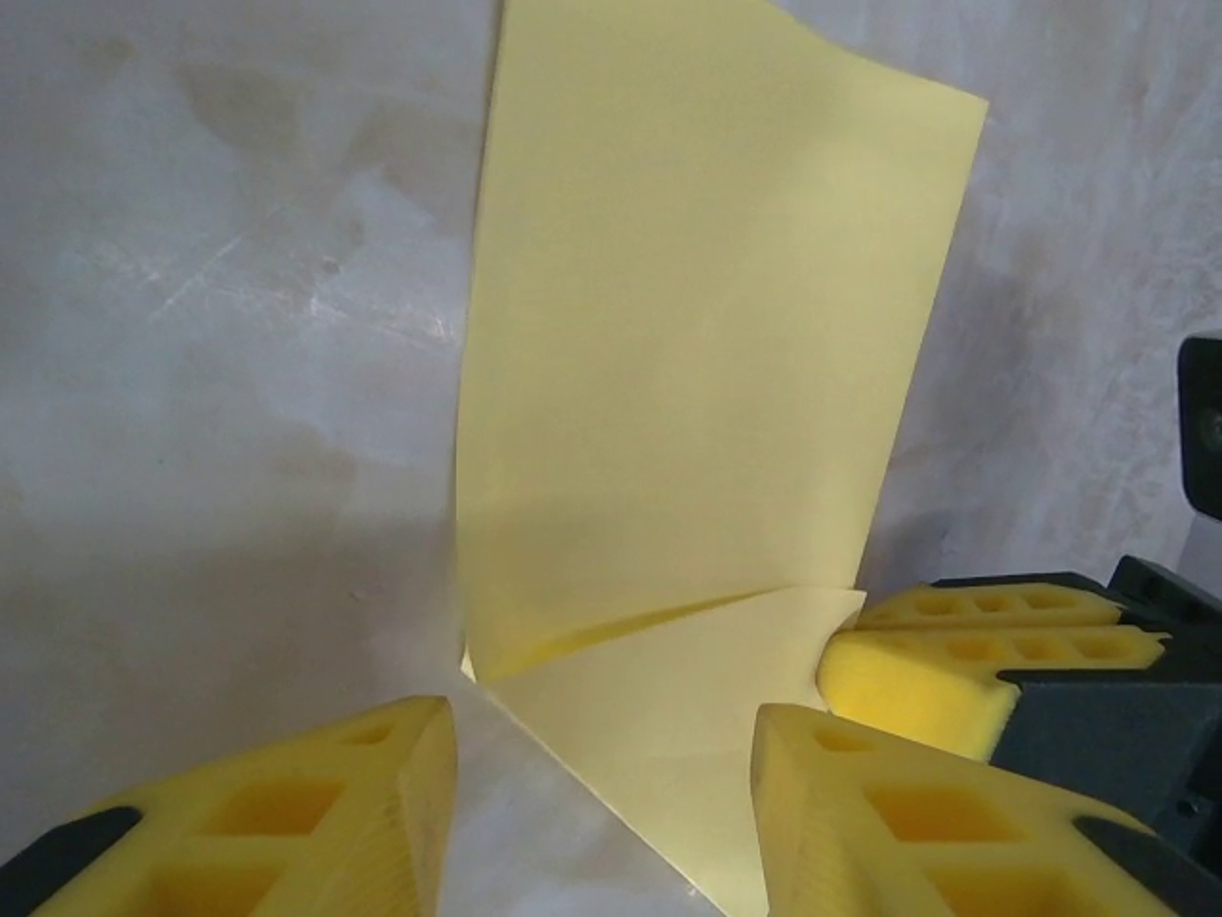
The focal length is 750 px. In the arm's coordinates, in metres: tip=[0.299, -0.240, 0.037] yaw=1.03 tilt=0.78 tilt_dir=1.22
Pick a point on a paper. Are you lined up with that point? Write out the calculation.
Paper: at (718, 195)
Going straight down, the gripper lands at: (491, 661)
Error right in the picture: about 0.045 m
Error up in the picture: about 0.065 m
Picture right, in the arm's axes = (cos(yaw), sin(yaw)) = (cos(1.03), sin(1.03)) = (0.515, 0.857)
Picture up, in the arm's axes = (-sin(yaw), cos(yaw)) = (-0.857, 0.515)
Move = error right * picture right + error up * picture up = 0.045 * (0.515, 0.857) + 0.065 * (-0.857, 0.515) = (-0.033, 0.072) m
New position = tip + move = (0.299, -0.240) + (-0.033, 0.072) = (0.266, -0.168) m
Length of the move = sqrt((-0.033)^2 + 0.072^2) = 0.079 m
Lined up (within 0.02 m)? 0.079 >= 0.02, so no
